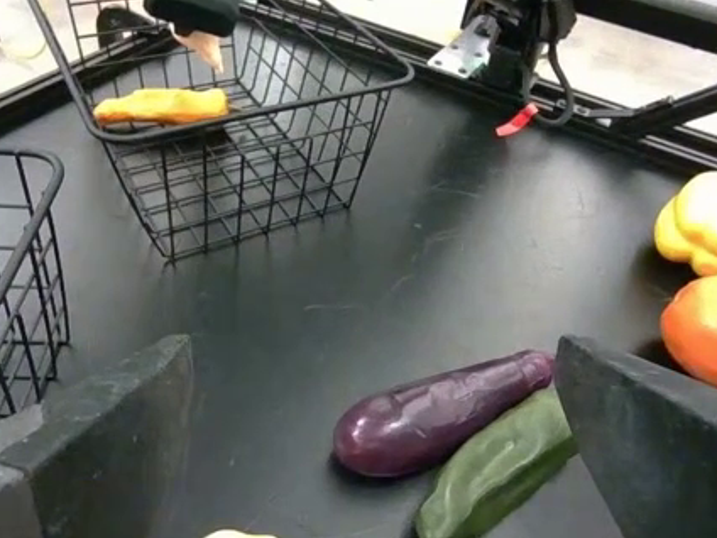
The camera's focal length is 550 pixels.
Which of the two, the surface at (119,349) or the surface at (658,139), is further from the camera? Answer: surface at (658,139)
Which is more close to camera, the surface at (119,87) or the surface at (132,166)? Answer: surface at (132,166)
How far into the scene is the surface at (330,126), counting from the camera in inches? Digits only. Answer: 22
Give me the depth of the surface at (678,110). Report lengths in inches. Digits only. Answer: 21
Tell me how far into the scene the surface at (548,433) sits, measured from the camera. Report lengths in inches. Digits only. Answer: 12
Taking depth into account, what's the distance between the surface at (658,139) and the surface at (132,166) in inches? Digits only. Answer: 21
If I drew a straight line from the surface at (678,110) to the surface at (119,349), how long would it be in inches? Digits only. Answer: 21
